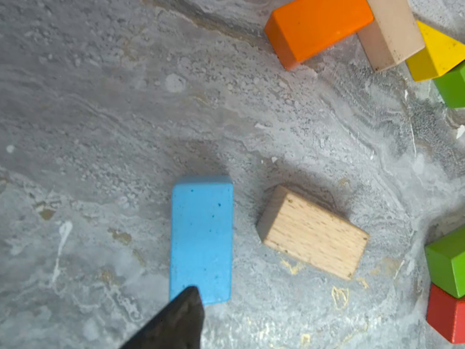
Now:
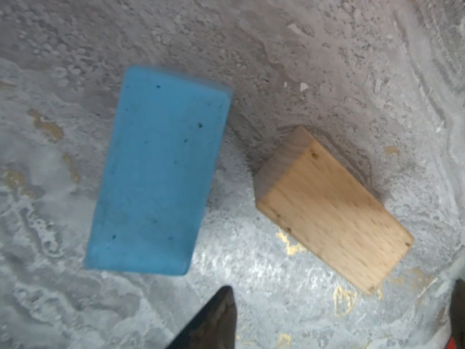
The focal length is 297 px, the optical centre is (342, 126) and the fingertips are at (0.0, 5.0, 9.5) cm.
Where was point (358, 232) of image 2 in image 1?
[330, 240]
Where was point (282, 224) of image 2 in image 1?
[281, 249]
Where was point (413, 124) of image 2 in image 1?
[353, 159]
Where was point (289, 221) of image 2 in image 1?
[285, 246]
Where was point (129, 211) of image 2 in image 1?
[189, 268]
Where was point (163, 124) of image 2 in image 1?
[198, 210]
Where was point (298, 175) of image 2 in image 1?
[283, 216]
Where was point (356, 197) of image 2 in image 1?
[323, 218]
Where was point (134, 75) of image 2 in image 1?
[178, 189]
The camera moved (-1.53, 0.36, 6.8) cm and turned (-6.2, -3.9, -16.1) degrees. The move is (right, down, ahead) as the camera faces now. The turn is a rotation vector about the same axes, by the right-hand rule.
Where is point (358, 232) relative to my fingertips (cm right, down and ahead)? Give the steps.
In image 1: (330, 240)
Lens distortion: small, but non-square pixels can throw off triangulation
Depth by eye ≈ 11.0 cm
Right of the camera ≈ 0.6 cm
Down from the camera ≈ 3.7 cm
Offset = (right, down, depth) - fingertips = (0.6, 3.7, 11.0) - (0.0, 5.0, 9.5) = (0.6, -1.3, 1.5) cm
Between the fingers? no
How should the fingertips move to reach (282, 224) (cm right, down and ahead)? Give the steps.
In image 1: (281, 249)
Lens distortion: small, but non-square pixels can throw off triangulation
Depth by eye ≈ 10.1 cm
Right of the camera ≈ -2.1 cm
Down from the camera ≈ 3.1 cm
Offset = (right, down, depth) - fingertips = (-2.1, 3.1, 10.1) - (0.0, 5.0, 9.5) = (-2.1, -1.9, 0.6) cm
Between the fingers? maybe
